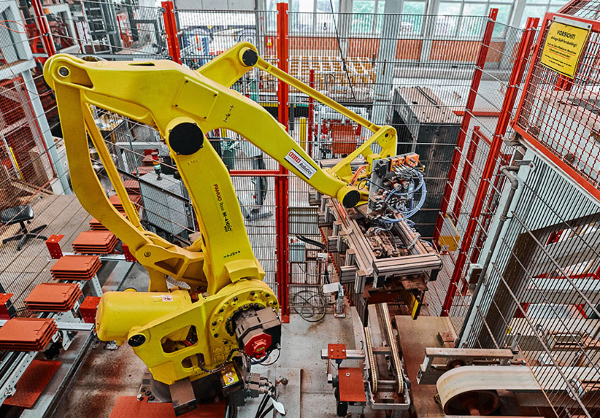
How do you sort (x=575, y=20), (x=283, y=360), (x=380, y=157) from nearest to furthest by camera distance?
1. (x=575, y=20)
2. (x=380, y=157)
3. (x=283, y=360)

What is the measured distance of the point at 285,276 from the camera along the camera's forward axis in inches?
205

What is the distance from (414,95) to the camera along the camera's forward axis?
18.7 feet

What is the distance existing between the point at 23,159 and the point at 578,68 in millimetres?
7706

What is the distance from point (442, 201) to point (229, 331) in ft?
11.4

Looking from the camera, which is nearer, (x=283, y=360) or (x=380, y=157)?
(x=380, y=157)

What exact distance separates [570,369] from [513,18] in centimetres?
1661

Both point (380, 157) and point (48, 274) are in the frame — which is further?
point (48, 274)

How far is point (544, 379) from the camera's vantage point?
301 cm

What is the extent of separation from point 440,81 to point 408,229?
1.89m

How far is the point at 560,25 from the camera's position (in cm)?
270

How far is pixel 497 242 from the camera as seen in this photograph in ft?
11.3

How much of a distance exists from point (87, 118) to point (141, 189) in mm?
2674

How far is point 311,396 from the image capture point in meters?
4.52

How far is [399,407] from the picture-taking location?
3.79 m

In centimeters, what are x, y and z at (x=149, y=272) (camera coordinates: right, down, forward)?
(-143, 61, 383)

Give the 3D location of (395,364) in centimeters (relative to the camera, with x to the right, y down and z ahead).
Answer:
(95, 154, 401)

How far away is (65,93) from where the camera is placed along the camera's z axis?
2.65 m

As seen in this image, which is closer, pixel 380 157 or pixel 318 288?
pixel 380 157

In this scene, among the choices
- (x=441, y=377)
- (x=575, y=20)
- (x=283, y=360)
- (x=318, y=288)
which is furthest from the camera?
(x=318, y=288)

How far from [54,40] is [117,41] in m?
1.56

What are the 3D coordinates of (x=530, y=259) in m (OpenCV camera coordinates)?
(1.82, 0.40, 3.19)

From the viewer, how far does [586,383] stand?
268 centimetres
